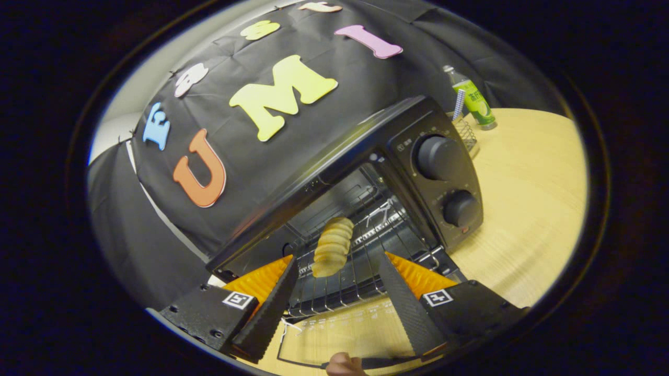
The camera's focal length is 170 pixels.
depth of the point at x=280, y=293
In centimetres, please. Answer in JSON. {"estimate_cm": 9.1}
Locate the toaster oven with one point. Answer in JSON. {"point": [418, 130]}
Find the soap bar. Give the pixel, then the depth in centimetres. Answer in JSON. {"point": null, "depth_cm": null}
Please give distance of the point at x=450, y=251 from the point at x=326, y=101. In centimetres, please. Answer in JSON. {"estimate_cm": 55.2}
